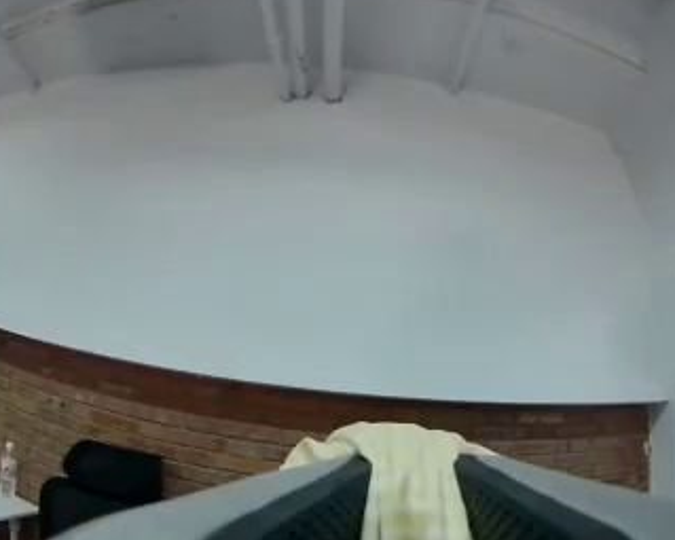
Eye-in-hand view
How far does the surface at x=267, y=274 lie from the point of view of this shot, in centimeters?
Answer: 118 centimeters
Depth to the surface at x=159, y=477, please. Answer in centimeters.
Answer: 95 centimeters
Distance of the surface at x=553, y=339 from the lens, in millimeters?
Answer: 1004 millimeters
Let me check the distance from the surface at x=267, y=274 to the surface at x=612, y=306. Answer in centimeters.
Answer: 144 centimeters
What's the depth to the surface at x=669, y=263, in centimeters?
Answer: 95 centimeters
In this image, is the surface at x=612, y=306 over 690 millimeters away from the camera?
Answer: yes
